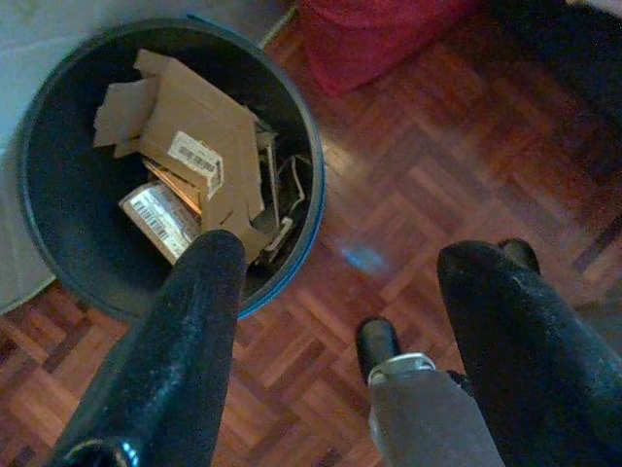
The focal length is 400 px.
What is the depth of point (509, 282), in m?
0.074
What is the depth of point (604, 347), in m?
0.060
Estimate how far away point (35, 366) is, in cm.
69.2
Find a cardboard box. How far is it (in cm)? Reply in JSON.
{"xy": [169, 116], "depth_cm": 46.8}
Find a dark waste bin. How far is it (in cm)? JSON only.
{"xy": [85, 267], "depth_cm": 40.2}
